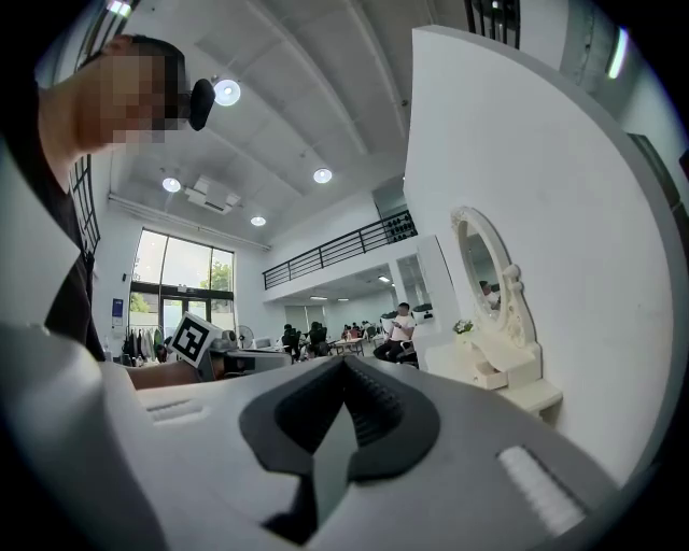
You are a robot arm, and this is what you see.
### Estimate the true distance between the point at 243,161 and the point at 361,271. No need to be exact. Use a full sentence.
The vector from the point at 243,161 to the point at 361,271 has a length of 16 ft.

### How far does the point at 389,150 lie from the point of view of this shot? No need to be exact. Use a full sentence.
The range from the camera to the point at 389,150 is 14 ft.

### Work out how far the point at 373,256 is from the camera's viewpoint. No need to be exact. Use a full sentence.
In camera coordinates, the point at 373,256 has a depth of 15 ft.

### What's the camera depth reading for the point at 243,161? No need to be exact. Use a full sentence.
The point at 243,161 has a depth from the camera of 12 ft.

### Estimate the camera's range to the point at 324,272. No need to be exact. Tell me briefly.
The depth of the point at 324,272 is 17 ft.

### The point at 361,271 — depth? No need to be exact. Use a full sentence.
The estimated depth of the point at 361,271 from the camera is 15 ft.

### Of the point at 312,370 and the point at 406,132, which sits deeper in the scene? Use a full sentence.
Of the two, the point at 312,370 and the point at 406,132, the farther is the point at 406,132.

